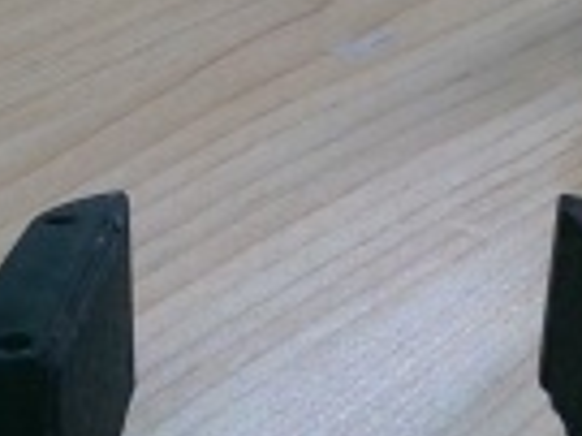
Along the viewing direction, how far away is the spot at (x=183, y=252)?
The camera is separated from the spot at (x=183, y=252) by 0.170 m.
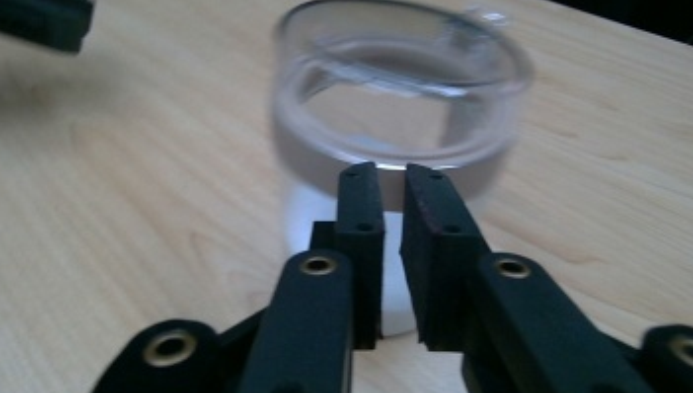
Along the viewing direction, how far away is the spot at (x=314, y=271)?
The camera is separated from the spot at (x=314, y=271) by 0.071 m.
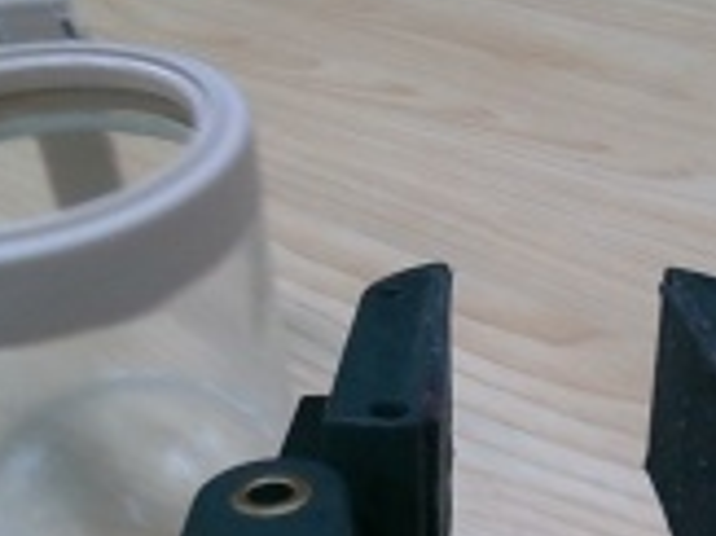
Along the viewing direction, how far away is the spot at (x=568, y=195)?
The camera is separated from the spot at (x=568, y=195) by 0.316 m.
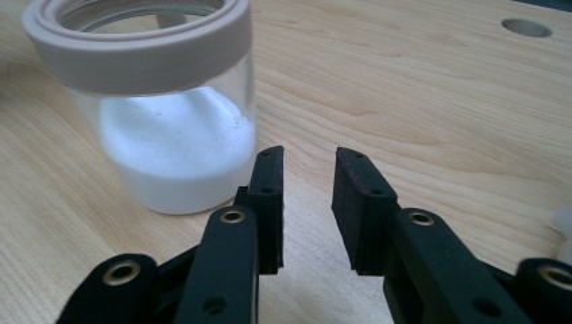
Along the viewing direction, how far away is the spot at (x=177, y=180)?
The camera is separated from the spot at (x=177, y=180) by 0.131 m.
